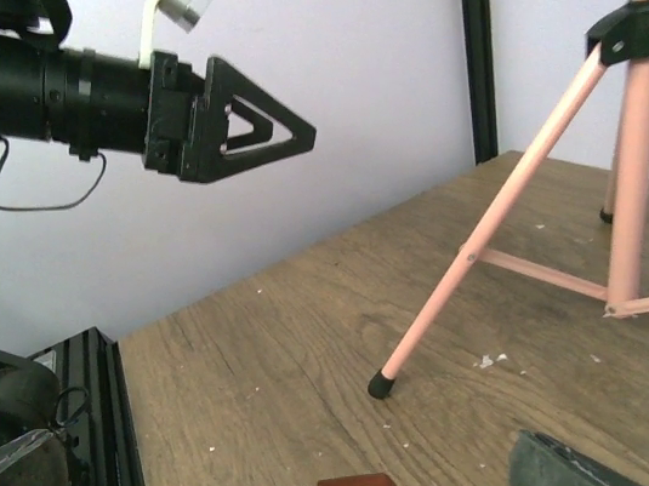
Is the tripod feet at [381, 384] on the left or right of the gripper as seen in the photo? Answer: right
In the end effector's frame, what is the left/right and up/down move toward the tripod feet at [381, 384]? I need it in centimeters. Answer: right: 9 centimeters, down: 18 centimeters
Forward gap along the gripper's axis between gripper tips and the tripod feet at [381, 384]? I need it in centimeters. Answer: 28 centimeters
